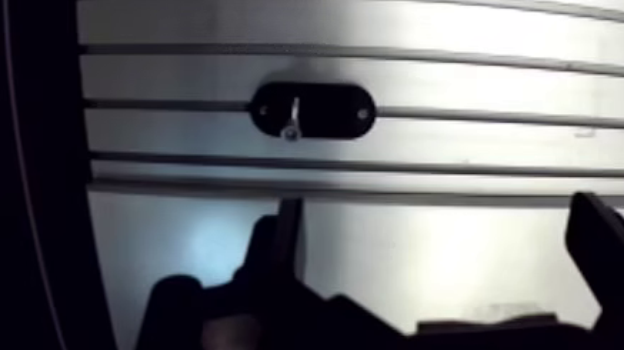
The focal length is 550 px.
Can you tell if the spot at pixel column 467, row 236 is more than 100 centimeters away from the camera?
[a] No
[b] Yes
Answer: a
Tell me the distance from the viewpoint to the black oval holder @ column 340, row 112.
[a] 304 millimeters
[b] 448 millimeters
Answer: b
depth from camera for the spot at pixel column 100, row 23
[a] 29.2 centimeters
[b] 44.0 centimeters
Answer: b
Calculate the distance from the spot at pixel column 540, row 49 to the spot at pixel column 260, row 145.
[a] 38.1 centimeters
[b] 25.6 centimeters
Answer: b
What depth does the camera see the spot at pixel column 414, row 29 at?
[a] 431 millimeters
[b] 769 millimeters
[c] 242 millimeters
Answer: a
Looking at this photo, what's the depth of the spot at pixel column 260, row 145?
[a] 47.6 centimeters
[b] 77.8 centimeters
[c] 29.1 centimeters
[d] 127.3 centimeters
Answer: a
